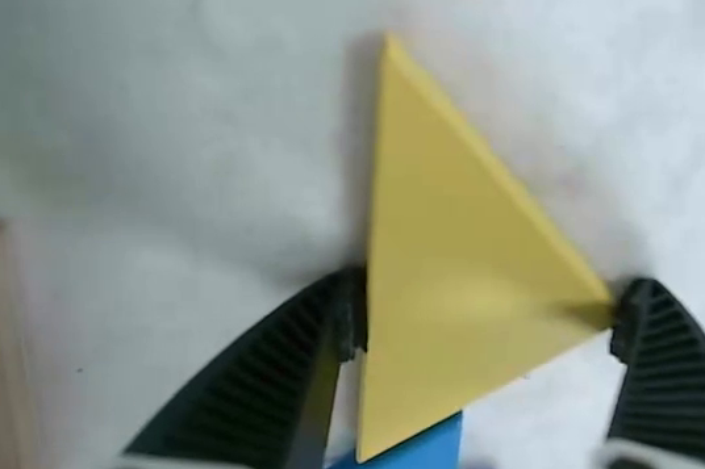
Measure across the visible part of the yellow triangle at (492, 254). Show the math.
Physical size ≈ 4.3 cm
Opposite edges: (366, 248), (583, 259)
Size in pixels = √((583 - 366)² + (259 - 248)²) = 217 px
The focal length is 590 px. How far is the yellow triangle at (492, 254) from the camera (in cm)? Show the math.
Depth = focal length × physical size / size in pixels = 590 × 4.3 / 217 = 11.7 cm
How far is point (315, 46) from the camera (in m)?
0.096
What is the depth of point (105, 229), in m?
0.113
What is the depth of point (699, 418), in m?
0.089
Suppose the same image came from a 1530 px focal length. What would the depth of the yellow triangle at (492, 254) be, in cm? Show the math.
Depth = focal length × physical size / size in pixels = 1530 × 4.3 / 217 = 30.3 cm
